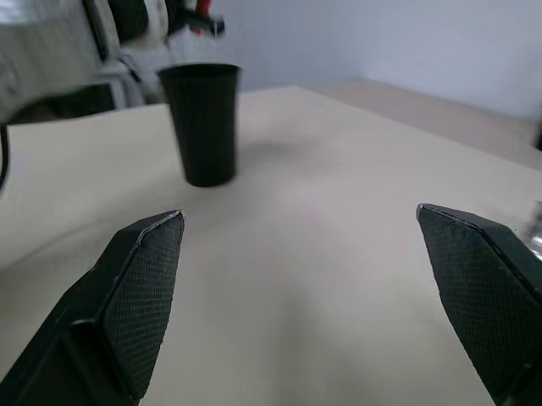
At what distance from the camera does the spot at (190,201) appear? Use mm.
337 mm

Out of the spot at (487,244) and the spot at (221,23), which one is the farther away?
The spot at (221,23)

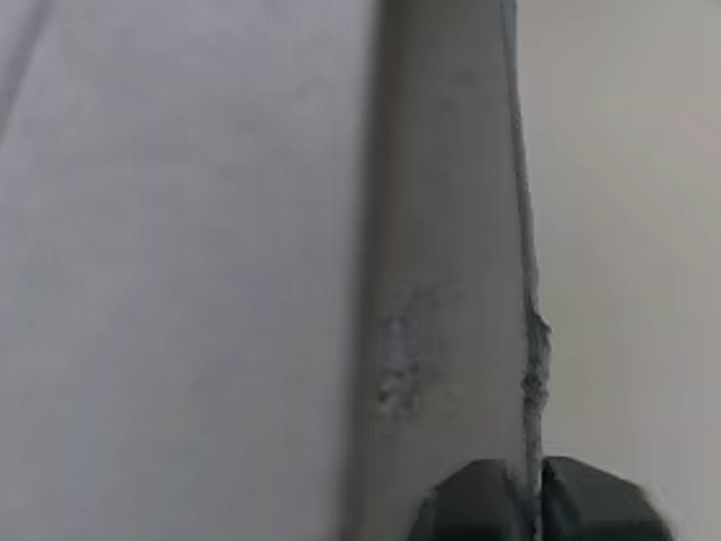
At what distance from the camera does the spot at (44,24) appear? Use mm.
161 mm

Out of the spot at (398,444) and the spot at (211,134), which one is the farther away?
The spot at (211,134)

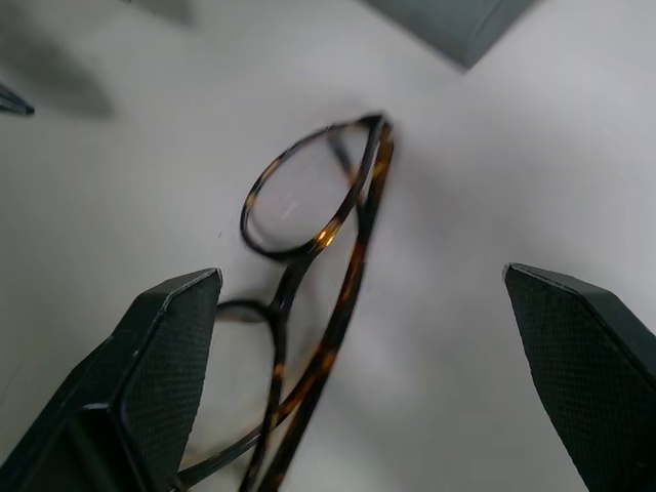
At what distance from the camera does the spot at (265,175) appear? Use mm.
149 mm

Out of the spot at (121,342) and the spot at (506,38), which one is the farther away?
The spot at (506,38)

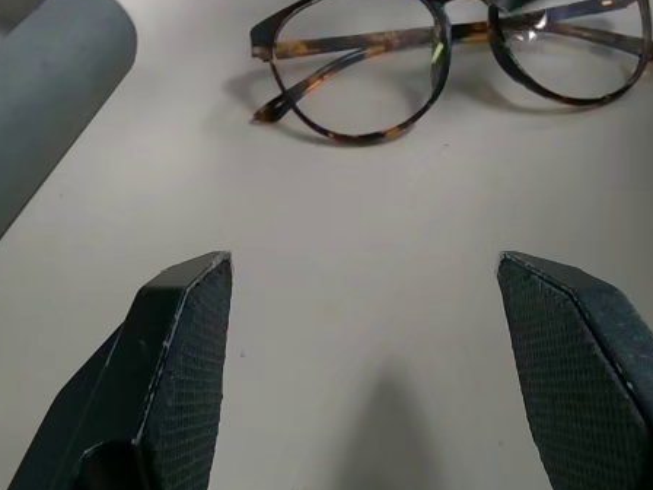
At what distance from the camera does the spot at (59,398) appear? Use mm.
66 mm

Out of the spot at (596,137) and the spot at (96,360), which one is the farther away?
The spot at (596,137)

